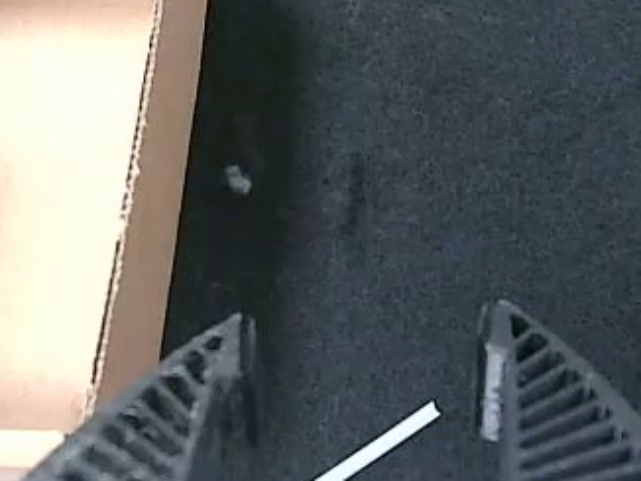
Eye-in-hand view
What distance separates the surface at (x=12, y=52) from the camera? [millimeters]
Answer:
approx. 244 millimeters
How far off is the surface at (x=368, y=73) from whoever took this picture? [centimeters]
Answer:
approx. 23.6 centimeters
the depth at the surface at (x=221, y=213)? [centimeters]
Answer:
approx. 22.4 centimeters
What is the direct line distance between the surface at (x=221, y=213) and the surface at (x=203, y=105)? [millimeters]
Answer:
approx. 32 millimeters
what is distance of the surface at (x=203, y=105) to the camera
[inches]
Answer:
approx. 9.3 inches
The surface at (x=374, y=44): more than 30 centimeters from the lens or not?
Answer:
no
